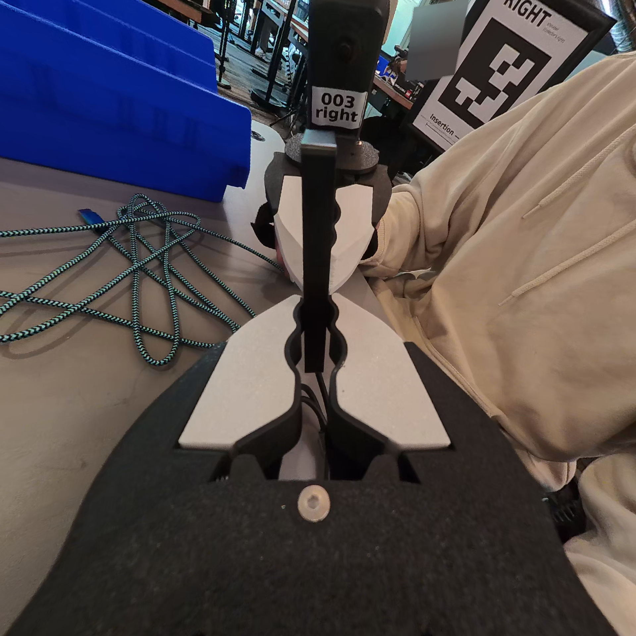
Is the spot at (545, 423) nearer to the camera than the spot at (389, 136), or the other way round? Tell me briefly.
The spot at (545, 423), it seems.
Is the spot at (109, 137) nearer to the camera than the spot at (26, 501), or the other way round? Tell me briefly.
The spot at (26, 501), it seems.
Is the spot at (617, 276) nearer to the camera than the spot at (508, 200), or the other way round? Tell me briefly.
The spot at (617, 276), it seems.
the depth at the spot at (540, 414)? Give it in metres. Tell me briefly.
I'd say 0.342 meters.
